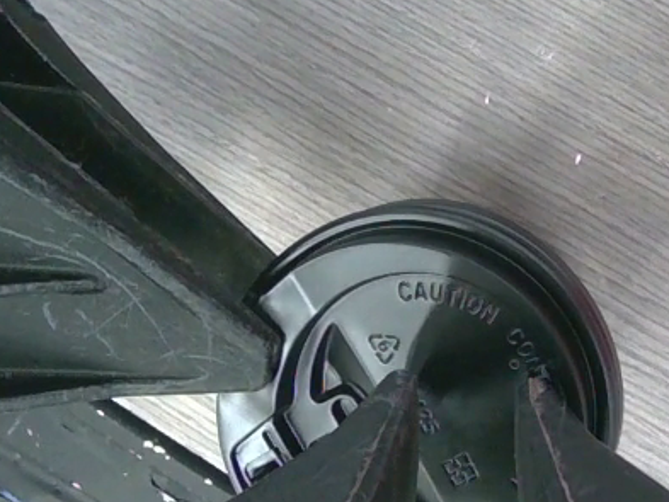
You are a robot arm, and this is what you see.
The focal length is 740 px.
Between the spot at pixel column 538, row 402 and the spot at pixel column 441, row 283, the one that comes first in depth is the spot at pixel column 538, row 402.
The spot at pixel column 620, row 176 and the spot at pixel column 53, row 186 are 16.2 cm apart.
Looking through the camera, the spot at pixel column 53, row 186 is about 13.3 cm away.
